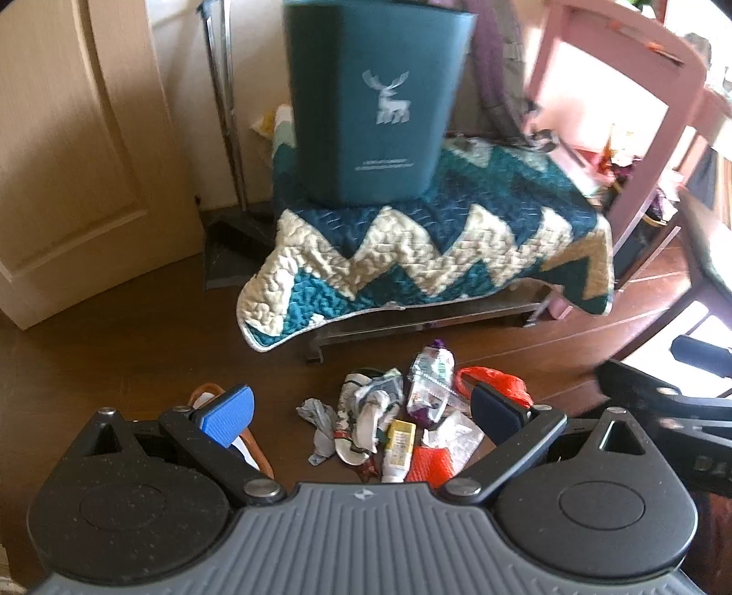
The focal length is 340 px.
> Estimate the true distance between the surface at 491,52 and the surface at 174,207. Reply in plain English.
About 83.5 cm.
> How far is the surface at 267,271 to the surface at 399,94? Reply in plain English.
Somewhere around 28.5 cm.
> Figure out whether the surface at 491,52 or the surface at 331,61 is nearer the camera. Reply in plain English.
The surface at 331,61 sits closer.
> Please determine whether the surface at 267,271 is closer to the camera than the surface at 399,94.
no
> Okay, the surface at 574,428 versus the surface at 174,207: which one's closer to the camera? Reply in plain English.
It looks like the surface at 574,428 is nearer.
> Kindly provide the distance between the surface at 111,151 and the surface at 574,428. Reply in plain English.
About 88.2 cm apart.
